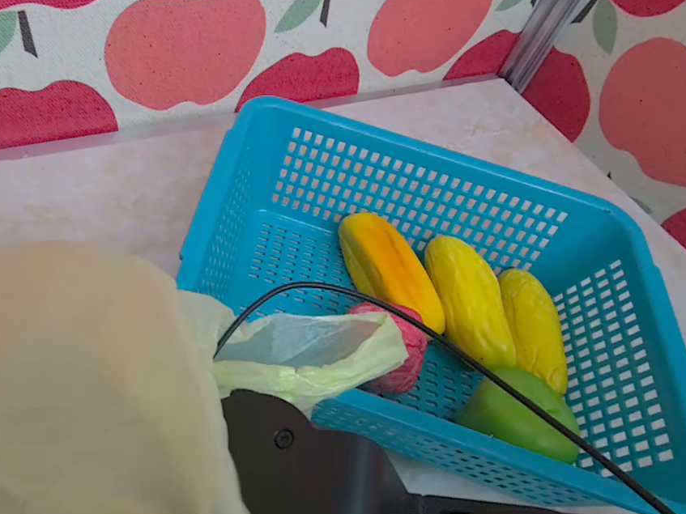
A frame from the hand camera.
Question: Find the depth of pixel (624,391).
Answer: That's 19.0 in.

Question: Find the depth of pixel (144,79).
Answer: That's 22.1 in.

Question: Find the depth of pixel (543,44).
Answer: That's 34.7 in.

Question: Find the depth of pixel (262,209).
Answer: That's 21.8 in.

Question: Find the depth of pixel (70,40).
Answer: That's 19.0 in.

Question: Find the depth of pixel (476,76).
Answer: That's 35.5 in.

